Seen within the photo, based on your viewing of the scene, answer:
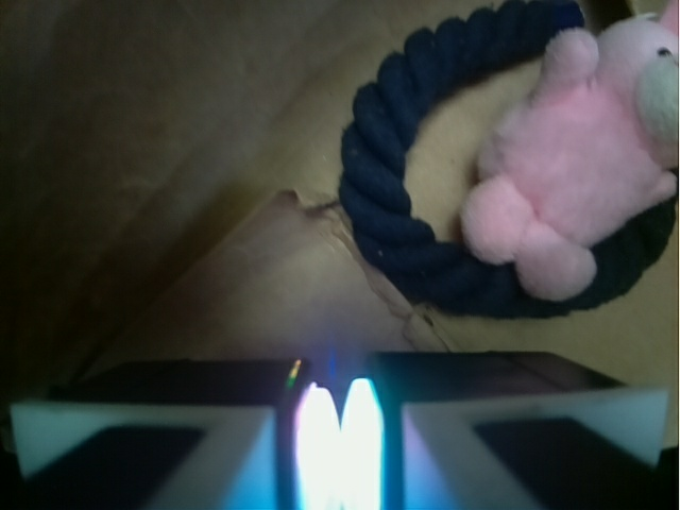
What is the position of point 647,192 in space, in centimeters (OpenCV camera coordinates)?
(7.9, -1.6, 7.8)

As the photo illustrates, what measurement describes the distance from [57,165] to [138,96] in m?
0.02

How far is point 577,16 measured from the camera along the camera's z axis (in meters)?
0.09

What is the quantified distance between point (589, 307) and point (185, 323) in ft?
0.37

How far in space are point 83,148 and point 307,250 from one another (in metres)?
0.06

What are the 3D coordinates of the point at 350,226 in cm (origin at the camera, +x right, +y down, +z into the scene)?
(0.8, -0.9, 9.8)

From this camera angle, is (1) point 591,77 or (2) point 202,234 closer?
(1) point 591,77

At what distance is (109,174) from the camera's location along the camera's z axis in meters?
0.08

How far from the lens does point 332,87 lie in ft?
0.33

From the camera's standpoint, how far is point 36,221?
6.9 cm

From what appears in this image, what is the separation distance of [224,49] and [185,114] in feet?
0.06

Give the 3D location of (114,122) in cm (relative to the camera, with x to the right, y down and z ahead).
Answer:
(-4.6, -3.0, 7.4)

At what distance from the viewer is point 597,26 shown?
10.0cm

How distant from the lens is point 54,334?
8.5 centimetres

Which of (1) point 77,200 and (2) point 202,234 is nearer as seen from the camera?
(1) point 77,200

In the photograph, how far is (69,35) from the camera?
56 millimetres

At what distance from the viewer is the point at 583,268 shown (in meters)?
0.07

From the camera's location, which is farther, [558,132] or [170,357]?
[170,357]

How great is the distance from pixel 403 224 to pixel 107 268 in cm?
7.7

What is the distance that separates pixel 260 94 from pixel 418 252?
6.0cm

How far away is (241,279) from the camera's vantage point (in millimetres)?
99
